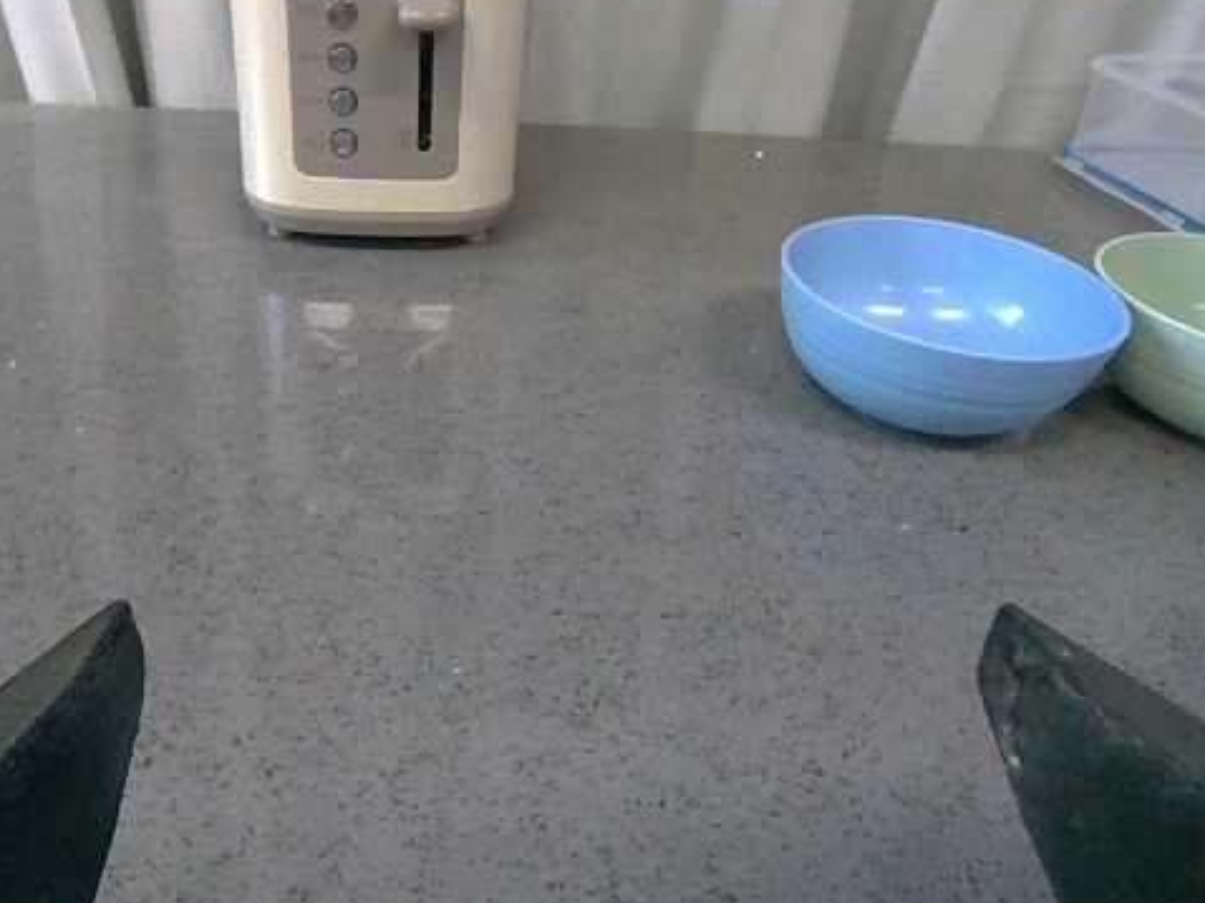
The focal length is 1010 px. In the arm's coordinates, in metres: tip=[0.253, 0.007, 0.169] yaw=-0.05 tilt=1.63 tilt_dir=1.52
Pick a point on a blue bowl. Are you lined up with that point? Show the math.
Blue bowl: at (954, 321)
Spot straight below the gripper: below the picture
Gap right in the picture ≈ 0.231 m
Gap up in the picture ≈ 0.363 m
Picture right, in the arm's axes = (cos(yaw), sin(yaw)) = (cos(-0.05), sin(-0.05)) = (0.999, -0.050)
Picture up, in the arm's axes = (-sin(yaw), cos(yaw)) = (0.050, 0.999)
Move = gap right · picture right + gap up · picture up = 0.231 · (0.999, -0.050) + 0.363 · (0.050, 0.999) = (0.249, 0.351) m
Target = tip + move = (0.253, 0.007) + (0.249, 0.351) = (0.502, 0.358) m
Distance to move = √(0.249² + 0.351²) = 0.430 m
Lined up (within 0.02 m)? 0.430 ≥ 0.02, so no
